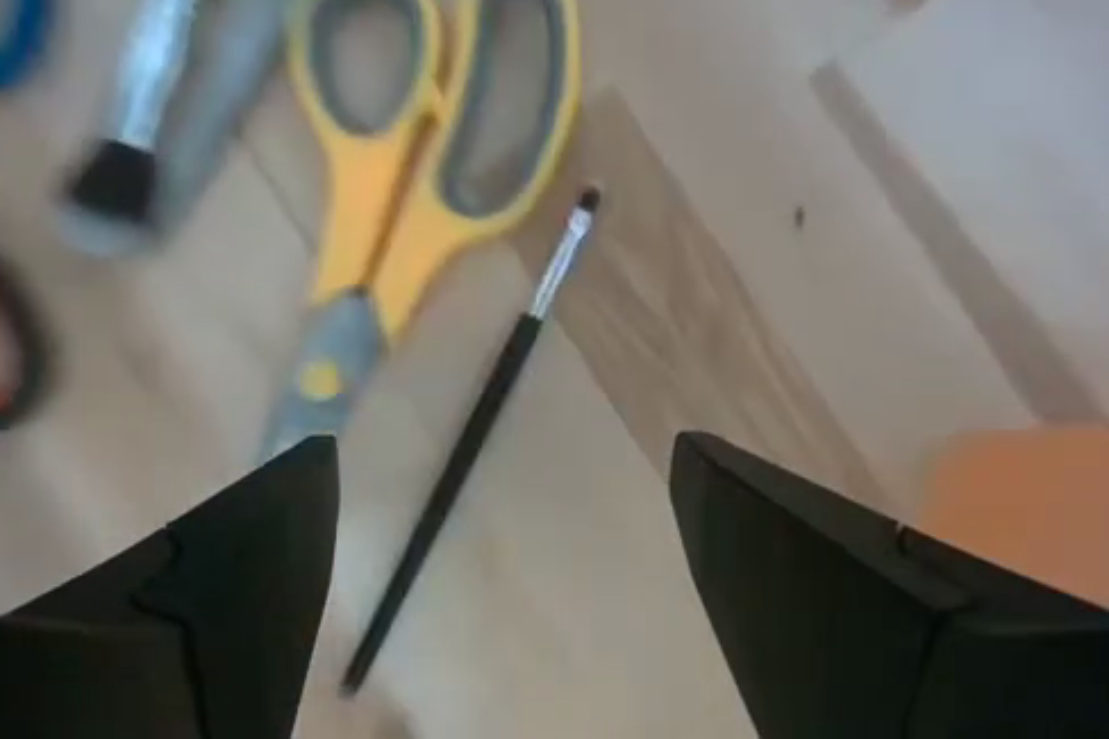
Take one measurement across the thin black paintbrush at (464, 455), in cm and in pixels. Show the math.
True span ≈ 14.4 cm
Endpoints: (346, 692), (597, 190)
Span in pixels = sqrt((597 - 346)^2 + (692 - 190)^2) = 561 px
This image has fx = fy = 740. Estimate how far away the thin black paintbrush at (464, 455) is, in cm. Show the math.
Distance from the camera = focal length * true span / span in pixels = 740 * 14.4 / 561 = 19.0 cm
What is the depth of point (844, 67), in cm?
19.3
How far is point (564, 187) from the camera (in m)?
0.192
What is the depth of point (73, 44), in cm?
19.6
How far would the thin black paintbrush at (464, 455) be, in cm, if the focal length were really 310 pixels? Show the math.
Distance from the camera = focal length * true span / span in pixels = 310 * 14.4 / 561 = 8.0 cm
